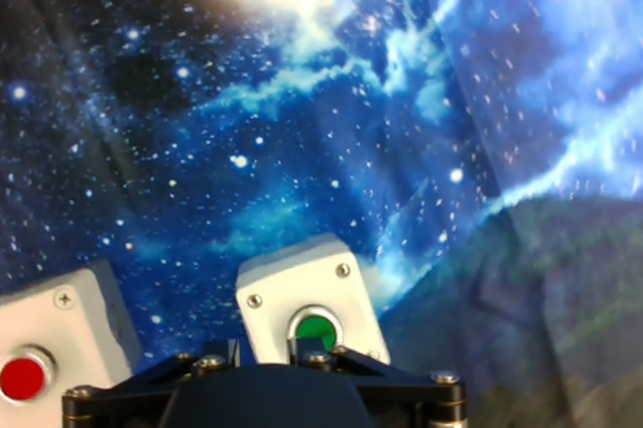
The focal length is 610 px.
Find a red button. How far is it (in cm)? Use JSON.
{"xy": [22, 376], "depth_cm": 31.5}
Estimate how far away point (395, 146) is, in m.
0.41
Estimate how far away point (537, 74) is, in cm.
40.5
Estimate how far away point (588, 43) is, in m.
0.41
